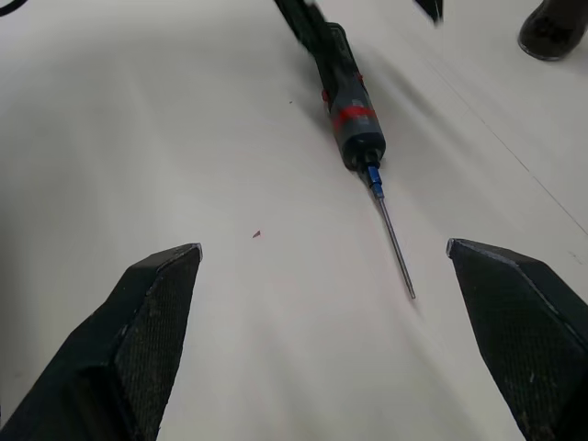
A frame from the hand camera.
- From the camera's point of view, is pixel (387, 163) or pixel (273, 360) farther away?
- Pixel (387, 163).
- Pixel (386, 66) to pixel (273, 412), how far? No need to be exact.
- About 347 mm.
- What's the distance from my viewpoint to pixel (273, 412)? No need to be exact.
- About 216 mm.
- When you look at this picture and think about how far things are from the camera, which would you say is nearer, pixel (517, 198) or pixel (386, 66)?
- Pixel (517, 198).
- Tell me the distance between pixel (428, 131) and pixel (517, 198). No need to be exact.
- About 99 mm.
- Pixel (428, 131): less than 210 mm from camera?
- Nope.
